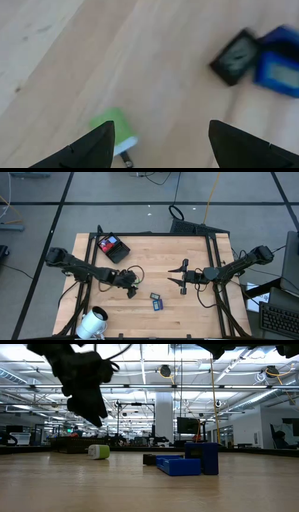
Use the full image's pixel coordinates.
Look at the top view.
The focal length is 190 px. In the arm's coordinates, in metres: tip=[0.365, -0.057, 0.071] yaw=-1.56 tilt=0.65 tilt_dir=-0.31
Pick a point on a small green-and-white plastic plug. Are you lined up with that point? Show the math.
Small green-and-white plastic plug: pixel (123, 126)
Where the gripper would land if lowered straight down: (136, 133)
Error right in the image ≈ -0.016 m
Error up in the image ≈ 0.003 m
Image right, in the arm's axes = (cos(yaw), sin(yaw)) = (cos(-1.56), sin(-1.56)) = (0.011, -1.000)
Image up, in the arm's axes = (-sin(yaw), cos(yaw)) = (1.000, 0.011)
Move = error right × image right + error up × image up = -0.016 × (0.011, -1.000) + 0.003 × (1.000, 0.011) = (0.003, 0.016) m
New position = tip + move = (0.365, -0.057) + (0.003, 0.016) = (0.368, -0.041) m
Length of the move = √(0.003² + 0.016²) = 0.016 m
Lined up (within 0.02 m)? 0.016 < 0.02, so yes
